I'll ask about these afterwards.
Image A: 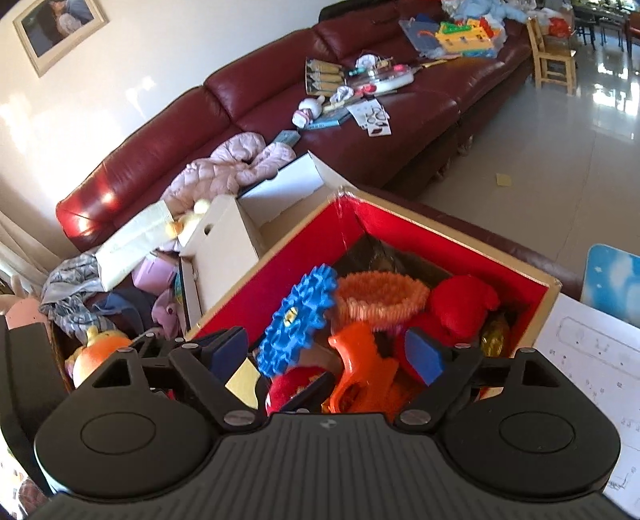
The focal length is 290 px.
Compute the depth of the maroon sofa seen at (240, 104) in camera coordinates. 126.0 cm.
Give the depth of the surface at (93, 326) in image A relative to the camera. 64.9 cm.
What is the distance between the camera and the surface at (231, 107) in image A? 124.8 cm.
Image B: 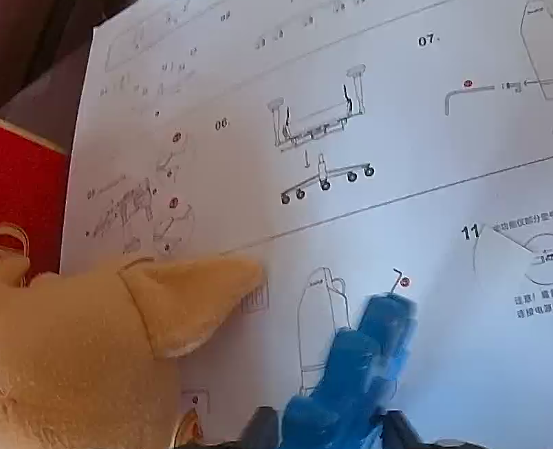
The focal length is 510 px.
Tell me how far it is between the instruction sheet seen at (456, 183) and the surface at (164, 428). 17.6 cm.
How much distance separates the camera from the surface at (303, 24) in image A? 141.3 cm.
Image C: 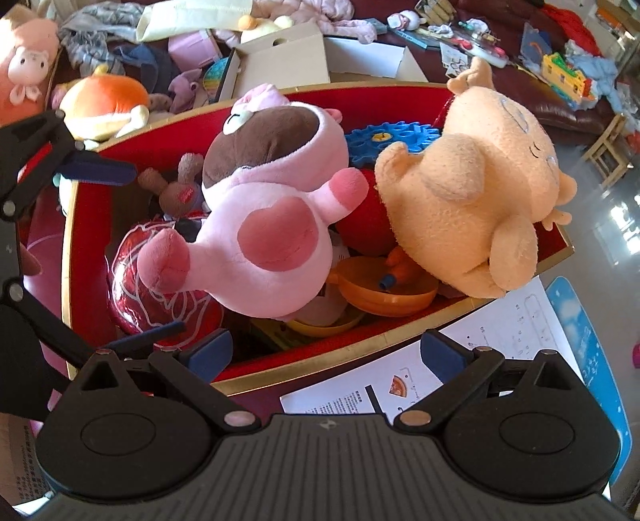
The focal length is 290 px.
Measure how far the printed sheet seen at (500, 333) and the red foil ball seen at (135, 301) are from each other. 51.1 cm.
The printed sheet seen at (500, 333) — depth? 44.1 cm.
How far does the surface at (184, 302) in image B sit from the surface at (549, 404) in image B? 17.1 cm.
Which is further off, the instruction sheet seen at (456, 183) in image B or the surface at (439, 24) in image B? The surface at (439, 24) in image B.
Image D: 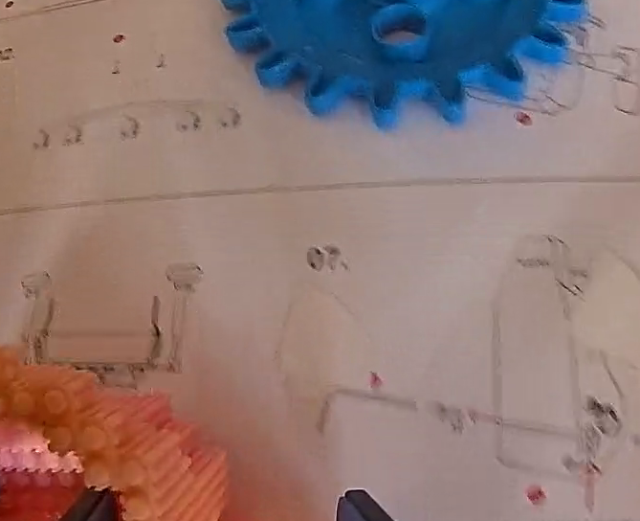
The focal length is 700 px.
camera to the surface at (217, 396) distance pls 19.1 cm.
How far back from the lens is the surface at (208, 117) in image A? 120.5 cm.
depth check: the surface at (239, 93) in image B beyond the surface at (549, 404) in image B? Yes.
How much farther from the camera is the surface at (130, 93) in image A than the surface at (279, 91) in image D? 87.4 cm.
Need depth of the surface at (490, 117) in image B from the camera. 21.6 cm.
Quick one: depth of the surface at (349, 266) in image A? 37.7 cm.
